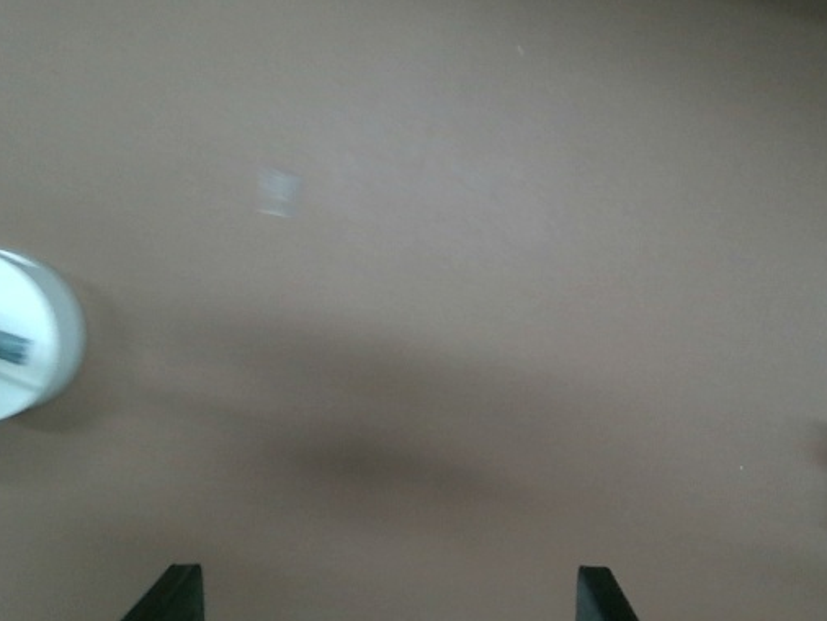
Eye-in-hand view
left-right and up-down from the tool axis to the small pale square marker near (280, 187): 9.6 centimetres left and 14.4 centimetres up
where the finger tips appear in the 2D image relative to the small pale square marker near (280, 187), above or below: below
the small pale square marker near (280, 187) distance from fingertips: 33.7 centimetres
